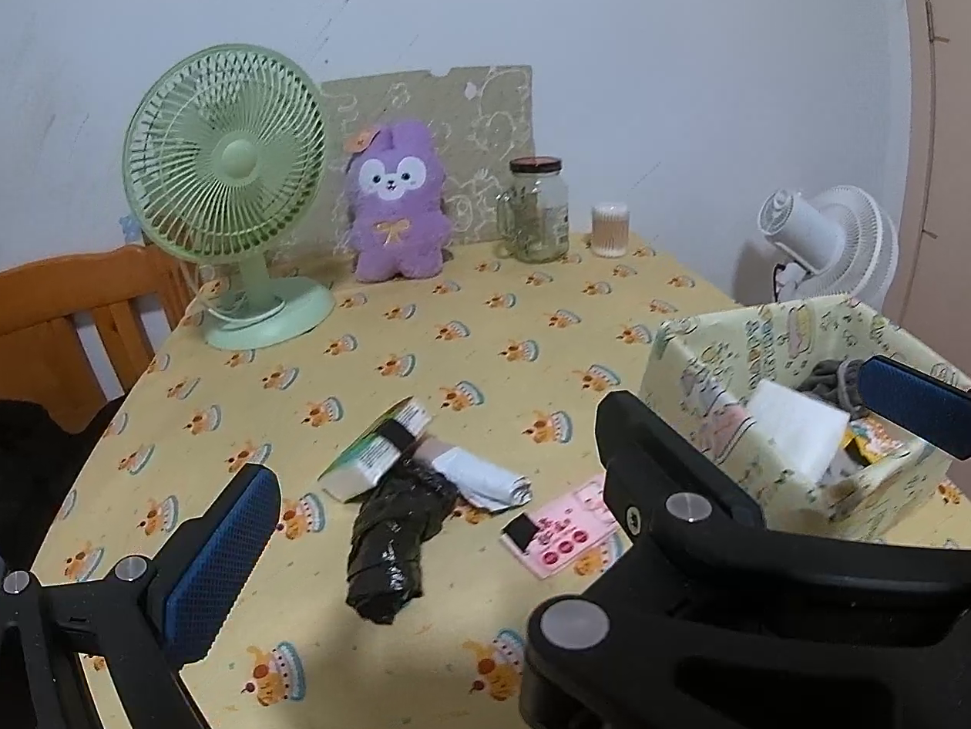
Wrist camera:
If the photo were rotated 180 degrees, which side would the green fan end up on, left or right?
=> right
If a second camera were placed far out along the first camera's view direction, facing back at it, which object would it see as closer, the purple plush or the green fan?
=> the purple plush
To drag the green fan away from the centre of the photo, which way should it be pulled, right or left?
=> left
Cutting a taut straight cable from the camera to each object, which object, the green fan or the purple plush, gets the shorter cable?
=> the green fan
